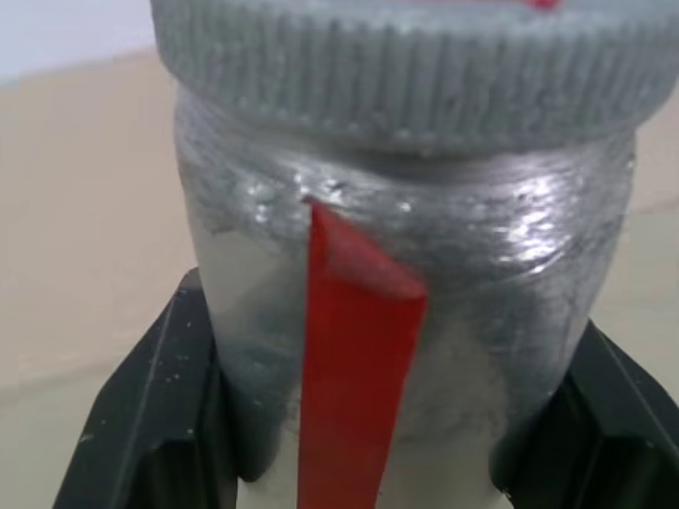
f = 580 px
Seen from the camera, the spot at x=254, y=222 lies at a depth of 5.6 centimetres.
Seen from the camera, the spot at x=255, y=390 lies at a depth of 6.3 centimetres.
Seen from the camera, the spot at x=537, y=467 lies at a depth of 7.1 centimetres.
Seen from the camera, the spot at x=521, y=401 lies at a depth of 6.4 centimetres.
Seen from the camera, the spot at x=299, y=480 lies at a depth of 6.5 centimetres.
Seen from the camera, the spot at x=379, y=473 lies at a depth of 6.4 centimetres.
